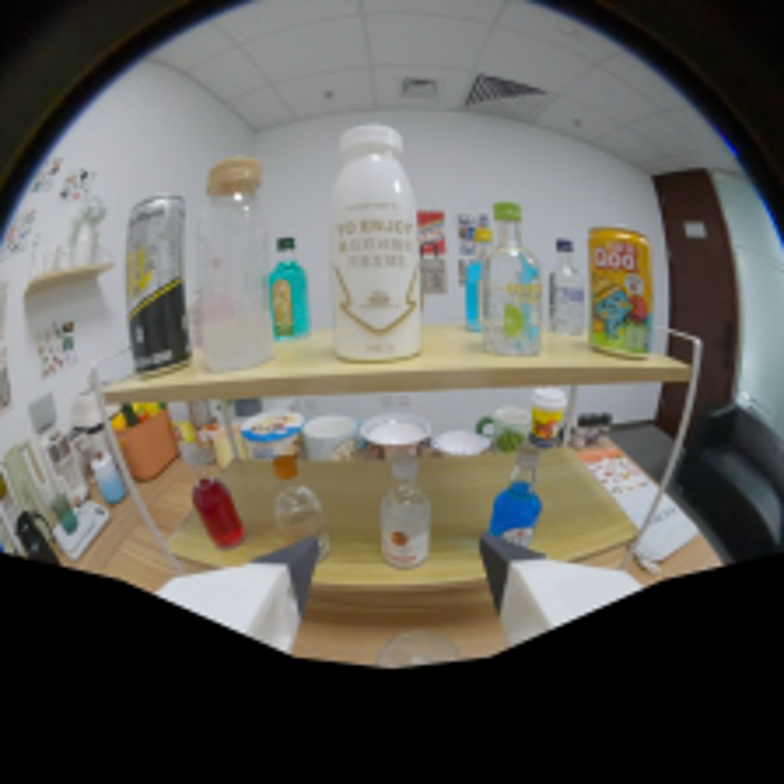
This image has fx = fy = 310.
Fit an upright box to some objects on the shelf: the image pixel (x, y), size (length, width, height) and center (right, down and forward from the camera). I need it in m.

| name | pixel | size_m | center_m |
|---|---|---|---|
| clear glass bottle | [404, 509] | [0.036, 0.021, 0.098] | [0.011, 0.097, 0.211] |

